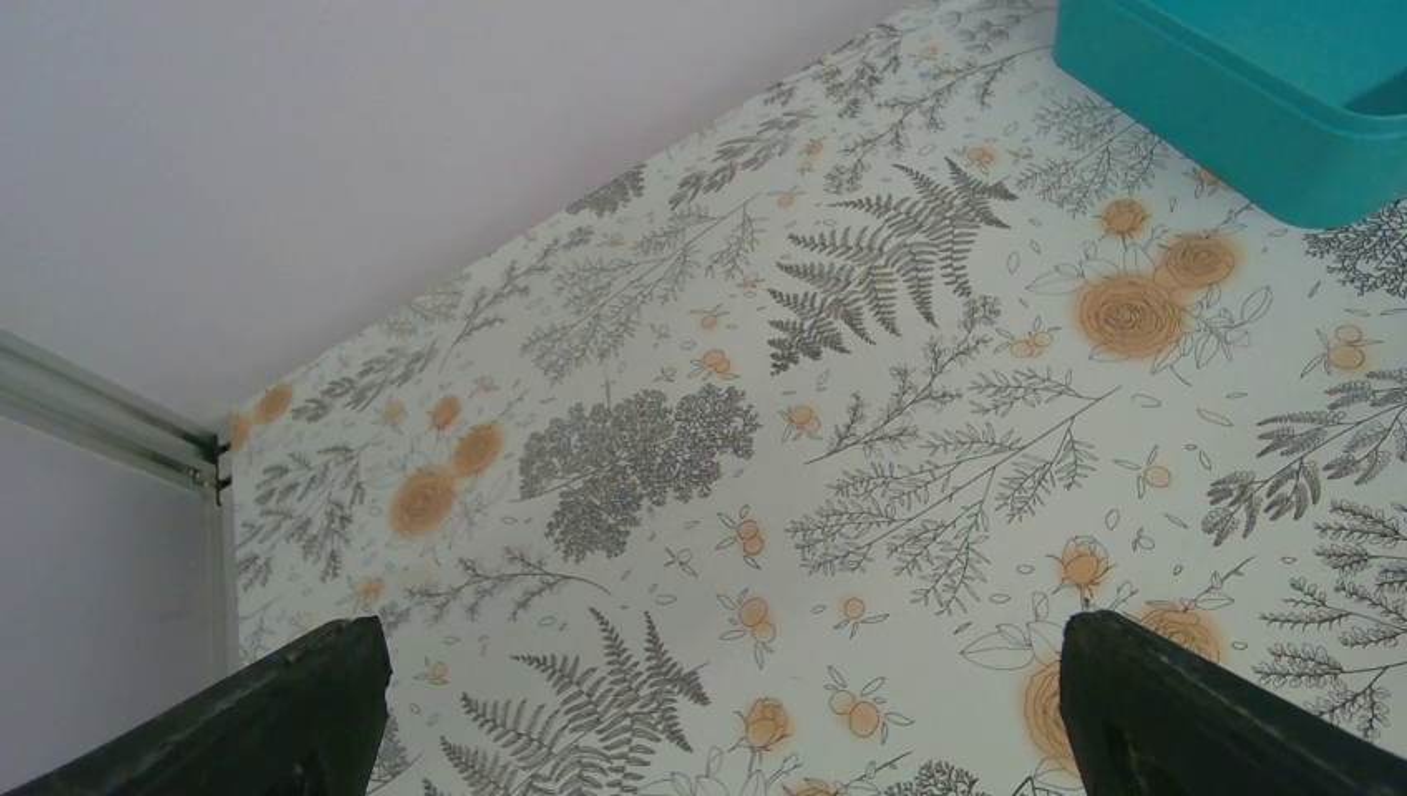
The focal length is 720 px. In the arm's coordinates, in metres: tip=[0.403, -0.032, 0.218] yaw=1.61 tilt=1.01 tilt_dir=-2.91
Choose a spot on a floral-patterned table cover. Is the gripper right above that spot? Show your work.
Floral-patterned table cover: at (911, 385)
Where the gripper would land: (886, 768)
Error right in the image ~ 0.032 m
Error up in the image ~ 0.159 m
Image right, in the arm's axes = (cos(yaw), sin(yaw)) = (cos(1.61), sin(1.61)) = (-0.039, 0.999)
Image up, in the arm's axes = (-sin(yaw), cos(yaw)) = (-0.999, -0.039)
Move = error right * image right + error up * image up = 0.032 * (-0.039, 0.999) + 0.159 * (-0.999, -0.039) = (-0.160, 0.026) m
New position = tip + move = (0.403, -0.032) + (-0.160, 0.026) = (0.243, -0.006) m
Length of the move = sqrt((-0.160)**2 + 0.026**2) = 0.162 m
Lined up (within 0.02 m)? 0.162 >= 0.02, so no
